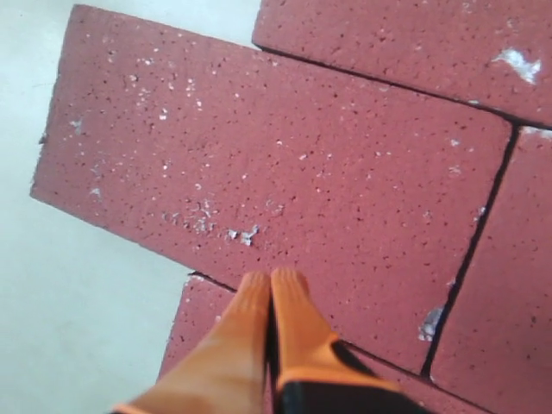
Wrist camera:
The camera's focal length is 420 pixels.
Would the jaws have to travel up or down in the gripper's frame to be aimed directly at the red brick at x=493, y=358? The gripper should go down.
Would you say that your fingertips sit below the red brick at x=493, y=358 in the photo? No.
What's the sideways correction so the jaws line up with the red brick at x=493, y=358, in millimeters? Around 93 mm right.
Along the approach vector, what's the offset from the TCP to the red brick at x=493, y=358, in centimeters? Approx. 4.2 cm.
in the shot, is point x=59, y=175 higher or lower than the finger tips Point x=59, y=175 is higher in the shot.
